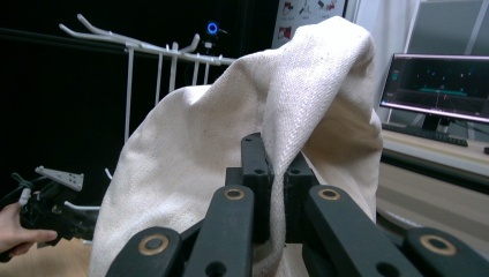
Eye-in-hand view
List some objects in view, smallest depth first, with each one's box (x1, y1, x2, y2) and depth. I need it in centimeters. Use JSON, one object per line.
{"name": "black computer monitor", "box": [379, 54, 489, 130], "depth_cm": 158.1}
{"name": "black keyboard", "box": [382, 123, 468, 147], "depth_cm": 163.1}

